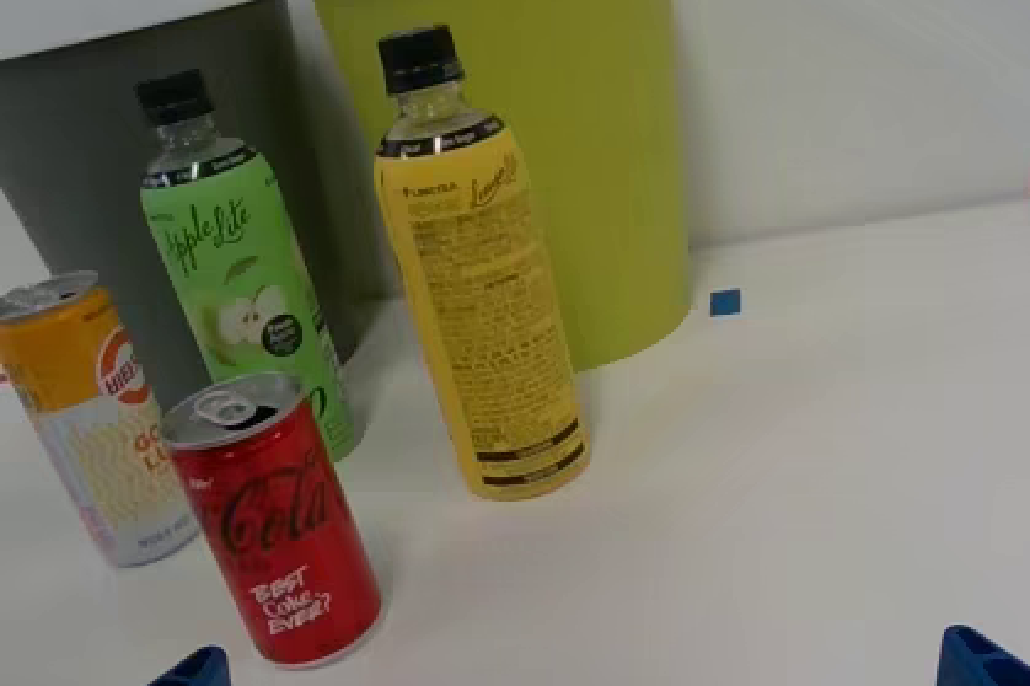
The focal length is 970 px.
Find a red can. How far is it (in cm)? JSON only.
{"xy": [256, 468], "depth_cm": 33.4}
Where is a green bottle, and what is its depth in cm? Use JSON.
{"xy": [222, 227], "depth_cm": 44.9}
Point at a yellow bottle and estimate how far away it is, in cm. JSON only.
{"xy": [456, 205], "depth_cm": 38.2}
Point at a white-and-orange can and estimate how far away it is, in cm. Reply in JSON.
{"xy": [84, 387], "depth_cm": 42.2}
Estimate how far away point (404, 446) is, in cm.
51.7
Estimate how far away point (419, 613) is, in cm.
39.0
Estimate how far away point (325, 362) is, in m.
0.503
